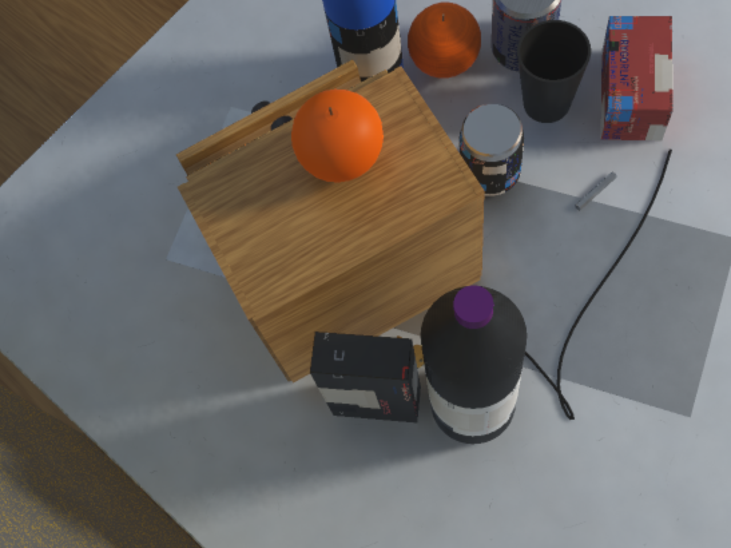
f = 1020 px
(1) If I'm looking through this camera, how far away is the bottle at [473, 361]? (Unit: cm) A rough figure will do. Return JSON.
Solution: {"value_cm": 81}
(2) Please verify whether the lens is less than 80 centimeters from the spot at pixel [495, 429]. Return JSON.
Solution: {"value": false}
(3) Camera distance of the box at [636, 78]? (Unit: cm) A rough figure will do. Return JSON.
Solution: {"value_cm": 110}
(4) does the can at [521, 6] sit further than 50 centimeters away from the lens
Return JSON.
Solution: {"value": true}
